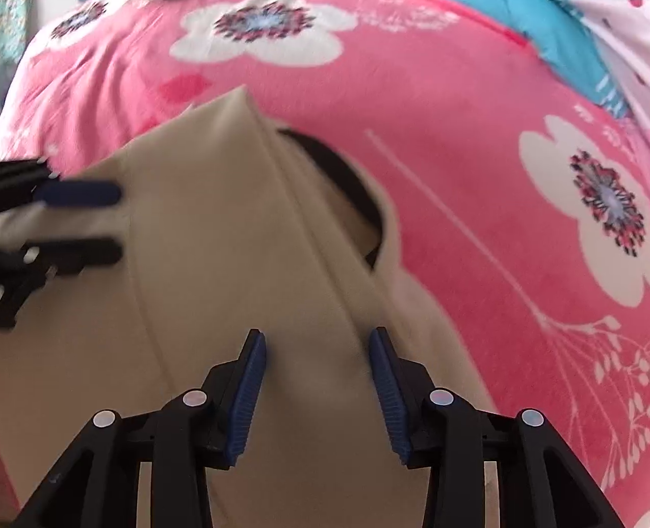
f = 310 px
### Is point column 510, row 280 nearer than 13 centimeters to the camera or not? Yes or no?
No.

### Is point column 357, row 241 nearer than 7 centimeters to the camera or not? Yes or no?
No.

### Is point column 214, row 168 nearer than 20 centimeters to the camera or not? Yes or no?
Yes.

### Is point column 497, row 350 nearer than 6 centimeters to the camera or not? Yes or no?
No.

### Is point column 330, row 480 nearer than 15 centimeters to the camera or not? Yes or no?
Yes.

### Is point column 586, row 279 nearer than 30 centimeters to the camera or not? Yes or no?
Yes.

